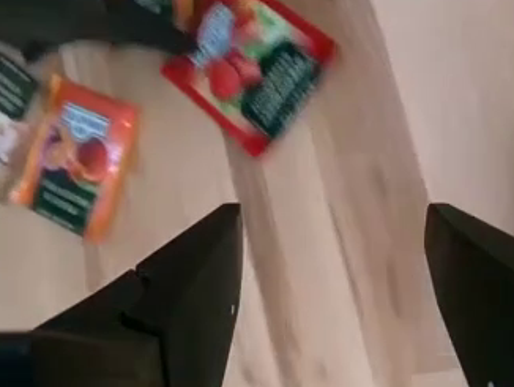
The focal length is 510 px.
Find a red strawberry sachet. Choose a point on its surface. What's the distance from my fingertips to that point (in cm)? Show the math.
Where the fingertips would meet: at (344, 221), depth ≈ 10.9 cm
Red strawberry sachet: at (248, 76), depth ≈ 24.7 cm
Forward = object depth - fingertip depth = 24.7 - 10.9 = 13.8 cm
Right of the fingertips ≈ -3.3 cm
Down from the fingertips ≈ -4.6 cm
Straight-line distance = sqrt(forward^2 + right^2 + down^2) = sqrt(13.8^2 + (-3.3)^2 + (-4.6)^2) = 14.9 cm
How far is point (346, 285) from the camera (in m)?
0.228
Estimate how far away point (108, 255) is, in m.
0.273
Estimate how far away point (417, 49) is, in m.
0.221
